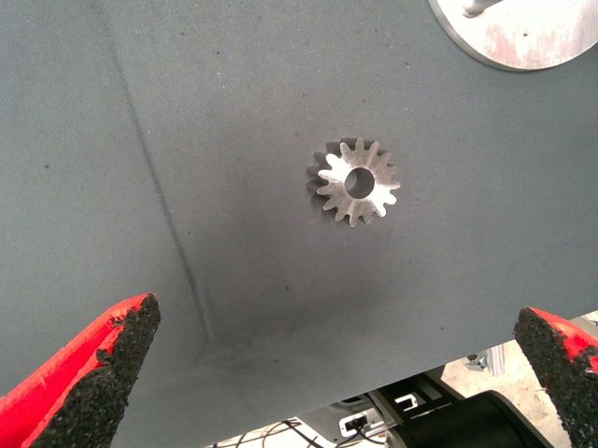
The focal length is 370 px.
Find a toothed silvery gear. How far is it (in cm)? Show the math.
Position in the image: (364, 200)
Edges: (317, 189), (394, 175)
Size in pixels = √((394 - 317)² + (189 - 175)²) = 78 px
True size ≈ 3.6 cm
Depth = focal length × true size / size in pixels = 370 × 3.6 / 78 = 17.1 cm
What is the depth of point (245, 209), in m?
0.180
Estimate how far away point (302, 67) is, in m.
0.172
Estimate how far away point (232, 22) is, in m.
0.161
